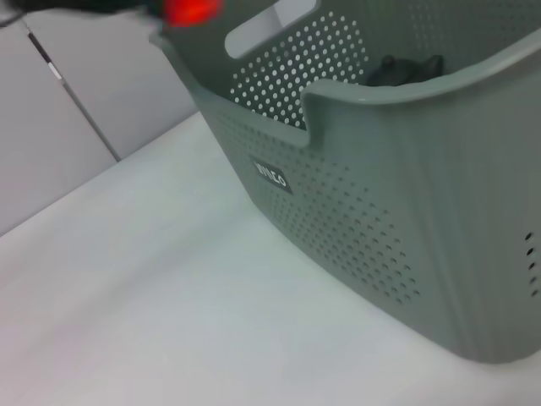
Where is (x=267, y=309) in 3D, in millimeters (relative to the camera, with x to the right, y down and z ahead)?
(-6, 82, 407)

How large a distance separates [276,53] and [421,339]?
310 millimetres

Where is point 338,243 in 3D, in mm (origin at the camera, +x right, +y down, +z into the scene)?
(41, 24, 333)

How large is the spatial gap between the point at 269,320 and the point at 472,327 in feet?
0.555

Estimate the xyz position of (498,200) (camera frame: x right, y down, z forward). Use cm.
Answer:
(9.2, -0.2, 21.3)

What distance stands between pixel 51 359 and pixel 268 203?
0.247 meters

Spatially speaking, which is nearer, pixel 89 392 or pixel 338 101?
pixel 338 101

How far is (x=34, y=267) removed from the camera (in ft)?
2.031

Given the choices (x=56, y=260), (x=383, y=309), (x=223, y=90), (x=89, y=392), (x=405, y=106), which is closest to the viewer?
(x=405, y=106)

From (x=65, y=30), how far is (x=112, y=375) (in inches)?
18.25

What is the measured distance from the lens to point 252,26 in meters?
0.834

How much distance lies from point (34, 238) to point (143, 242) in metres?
0.206

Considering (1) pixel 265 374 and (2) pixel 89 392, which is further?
(2) pixel 89 392

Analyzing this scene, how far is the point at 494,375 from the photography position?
29.8cm

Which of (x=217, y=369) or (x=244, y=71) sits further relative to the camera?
(x=244, y=71)

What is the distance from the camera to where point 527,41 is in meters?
0.174

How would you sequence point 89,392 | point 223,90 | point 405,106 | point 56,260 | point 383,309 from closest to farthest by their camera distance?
1. point 405,106
2. point 383,309
3. point 89,392
4. point 223,90
5. point 56,260

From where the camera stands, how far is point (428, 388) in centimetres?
30.8

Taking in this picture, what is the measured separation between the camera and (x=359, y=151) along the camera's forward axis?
0.759ft

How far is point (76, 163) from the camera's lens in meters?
0.732

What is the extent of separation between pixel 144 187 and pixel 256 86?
9.32 inches

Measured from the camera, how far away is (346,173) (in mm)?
258

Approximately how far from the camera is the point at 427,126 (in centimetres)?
19.0
